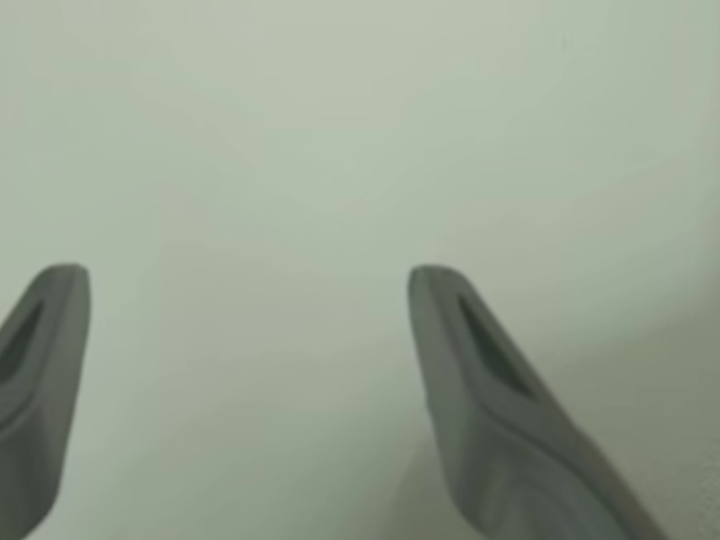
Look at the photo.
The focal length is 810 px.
Compute the depth difference, point column 649, row 443 minus point column 586, row 537. [cm] Roughly is fine. -> 50
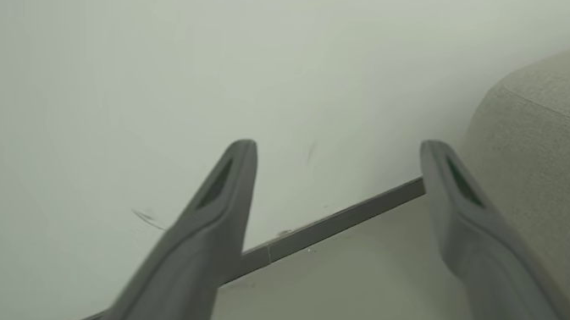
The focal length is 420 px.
Compute the depth difference, point column 329, row 156 minus point column 329, row 54. [cm] Roughly is fine. -> 10
